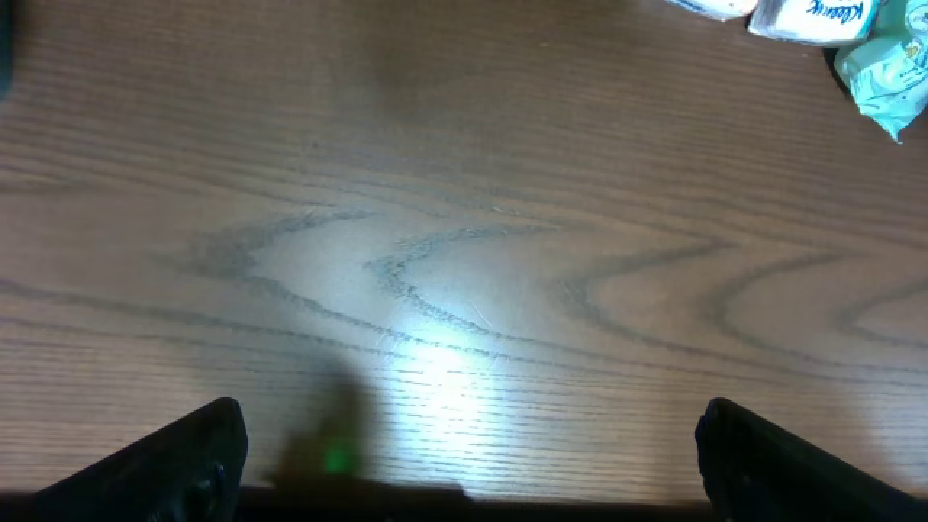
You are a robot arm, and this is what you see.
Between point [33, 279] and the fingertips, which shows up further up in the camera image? In the camera image, point [33, 279] appears further up.
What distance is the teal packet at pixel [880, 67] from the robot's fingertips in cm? From the end effector fingertips to the teal packet at pixel [880, 67] it is 29.8 cm.
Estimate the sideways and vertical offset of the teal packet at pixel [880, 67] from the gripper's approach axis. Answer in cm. Aligning the claw with the teal packet at pixel [880, 67] in gripper coordinates takes 21.8 cm to the right and 5.6 cm up.
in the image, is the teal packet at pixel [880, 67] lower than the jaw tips No.
